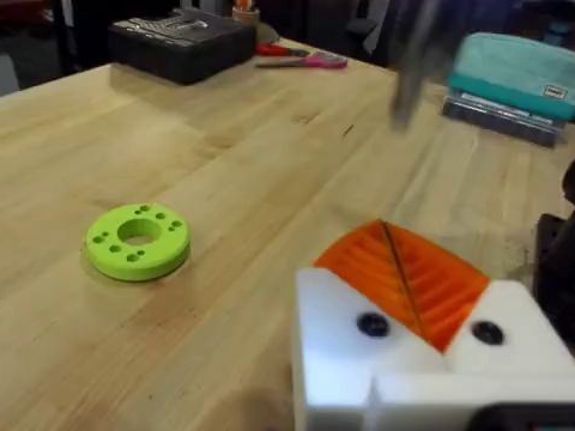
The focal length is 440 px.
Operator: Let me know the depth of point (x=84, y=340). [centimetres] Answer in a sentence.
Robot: Point (x=84, y=340) lies at roughly 31.4 cm from the camera.
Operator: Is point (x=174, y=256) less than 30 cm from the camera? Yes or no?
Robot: No.
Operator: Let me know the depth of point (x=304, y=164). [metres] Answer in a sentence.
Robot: From the viewpoint of this photo, point (x=304, y=164) is 0.566 m away.
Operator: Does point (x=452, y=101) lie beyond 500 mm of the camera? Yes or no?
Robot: Yes.
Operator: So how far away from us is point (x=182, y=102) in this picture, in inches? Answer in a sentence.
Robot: The depth of point (x=182, y=102) is 26.0 in.
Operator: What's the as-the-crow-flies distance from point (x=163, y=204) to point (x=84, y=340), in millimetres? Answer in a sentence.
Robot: Measured in 3D, the distance from point (x=163, y=204) to point (x=84, y=340) is 176 mm.
